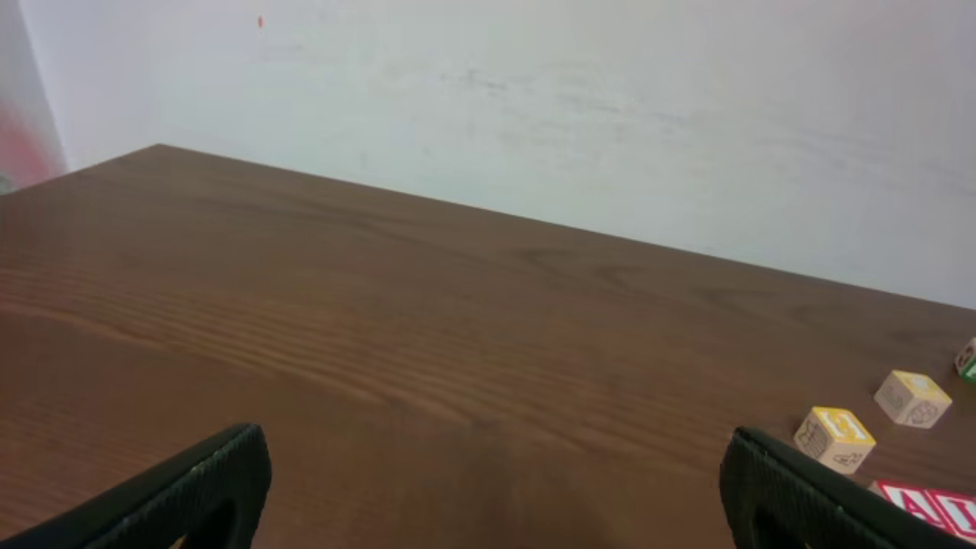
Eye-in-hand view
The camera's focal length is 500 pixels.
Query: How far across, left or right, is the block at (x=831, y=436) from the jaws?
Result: 220mm to the right
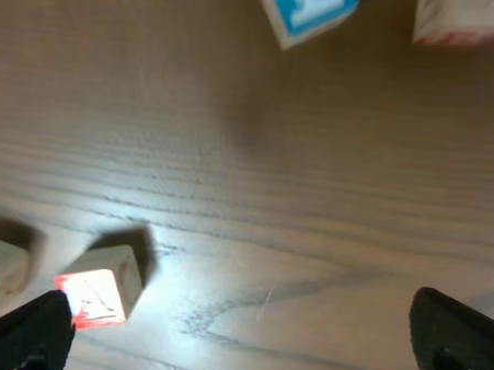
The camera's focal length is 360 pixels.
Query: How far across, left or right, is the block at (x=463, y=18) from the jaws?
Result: 90mm to the right
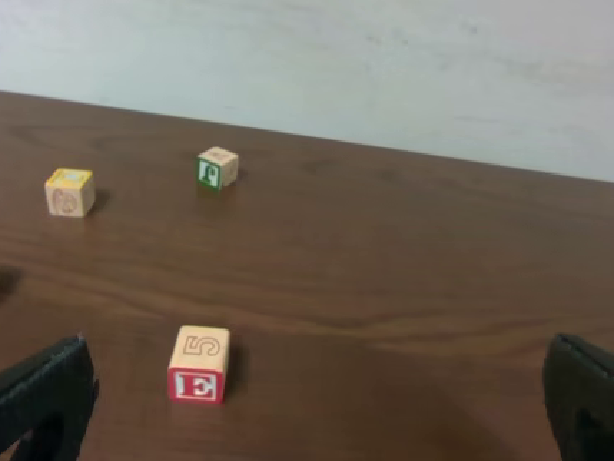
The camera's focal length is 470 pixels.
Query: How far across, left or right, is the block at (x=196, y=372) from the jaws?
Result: 64mm to the left
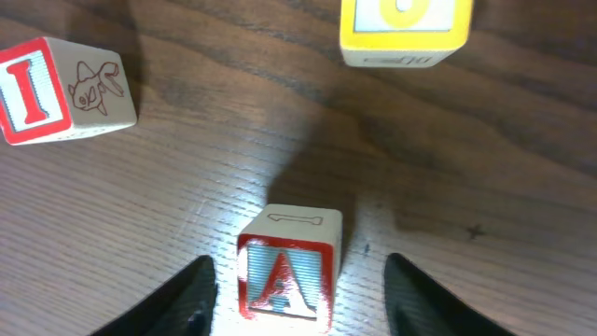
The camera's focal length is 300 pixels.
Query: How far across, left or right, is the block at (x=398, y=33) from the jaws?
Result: 25mm to the right
